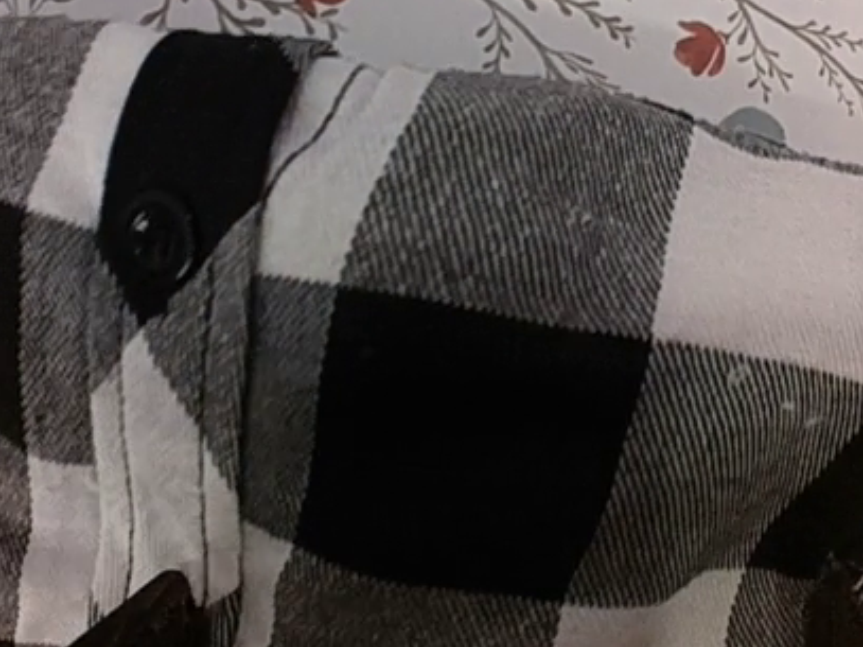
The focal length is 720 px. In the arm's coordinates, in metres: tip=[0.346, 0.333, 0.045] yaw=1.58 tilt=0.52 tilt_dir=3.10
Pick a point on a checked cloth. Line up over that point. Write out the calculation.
Checked cloth: pixel (501, 391)
Where the gripper would land: (503, 614)
Gap right in the picture ≈ 0.000 m
Gap up in the picture ≈ 0.034 m
Picture right, in the arm's axes = (cos(yaw), sin(yaw)) = (cos(1.58), sin(1.58)) = (-0.009, 1.000)
Picture up, in the arm's axes = (-sin(yaw), cos(yaw)) = (-1.000, -0.009)
Move = gap right × picture right + gap up × picture up = 0.000 × (-0.009, 1.000) + 0.034 × (-1.000, -0.009) = (-0.034, 0.000) m
Target = tip + move = (0.346, 0.333) + (-0.034, 0.000) = (0.312, 0.333) m
Distance to move = √((-0.034)² + 0.000²) = 0.034 m
Lined up to begin with (within 0.02 m)? 0.034 ≥ 0.02, so no
